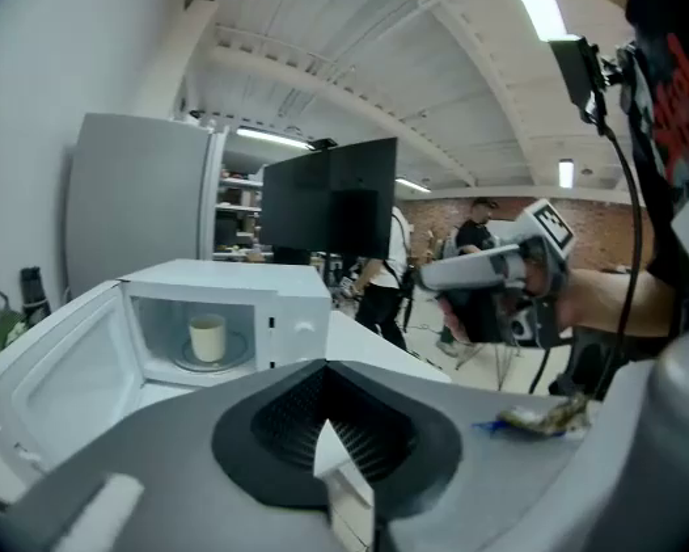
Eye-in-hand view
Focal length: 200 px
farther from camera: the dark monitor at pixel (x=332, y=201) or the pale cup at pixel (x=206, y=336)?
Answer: The dark monitor
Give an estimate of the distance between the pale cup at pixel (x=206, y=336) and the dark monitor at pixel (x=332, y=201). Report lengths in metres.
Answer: 1.102 m
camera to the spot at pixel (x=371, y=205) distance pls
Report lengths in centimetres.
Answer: 111.5 cm
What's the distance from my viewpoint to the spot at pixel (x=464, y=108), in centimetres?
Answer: 179.7 cm
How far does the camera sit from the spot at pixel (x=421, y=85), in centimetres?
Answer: 160.1 cm
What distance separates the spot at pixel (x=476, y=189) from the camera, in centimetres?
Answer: 399.1 cm
